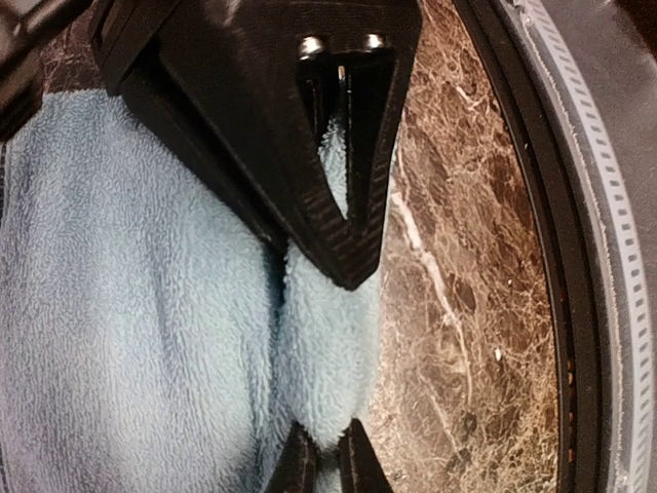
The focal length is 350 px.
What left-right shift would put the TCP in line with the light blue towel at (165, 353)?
I'd say 46 millimeters left.

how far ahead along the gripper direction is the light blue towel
Estimated 7 millimeters.

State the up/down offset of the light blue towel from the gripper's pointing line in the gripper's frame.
Jog 24 millimeters up.

